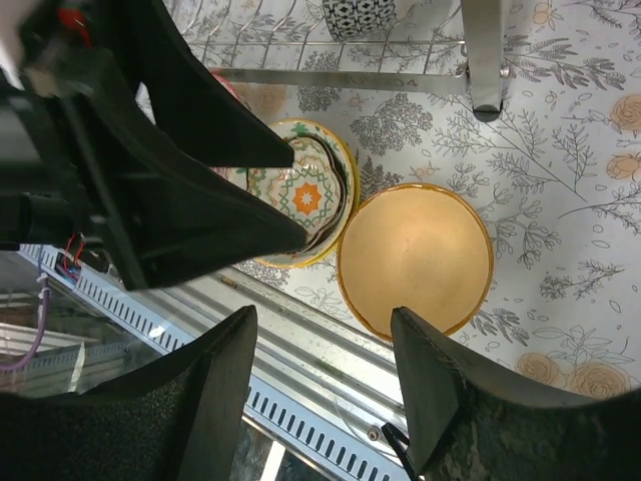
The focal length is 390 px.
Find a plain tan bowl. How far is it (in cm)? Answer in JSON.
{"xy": [415, 248], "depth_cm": 32.7}
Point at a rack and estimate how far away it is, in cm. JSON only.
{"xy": [238, 37], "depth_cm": 43.4}
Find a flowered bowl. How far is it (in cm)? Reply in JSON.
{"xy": [290, 129], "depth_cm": 33.0}
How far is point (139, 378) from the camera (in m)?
0.064
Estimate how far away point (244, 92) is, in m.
0.426
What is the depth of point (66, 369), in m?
0.529
